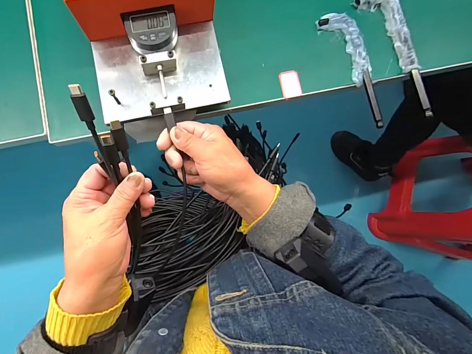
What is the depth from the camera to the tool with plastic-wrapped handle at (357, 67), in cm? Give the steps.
Edge pixels: (318, 19), (383, 126)
Physical size across the line of sight ≈ 16.0 cm
Size in pixels = √((383 - 318)² + (126 - 19)²) = 125 px
Focal length ≈ 260 px
Depth = focal length · physical size / size in pixels = 260 · 16.0 / 125 = 33.3 cm
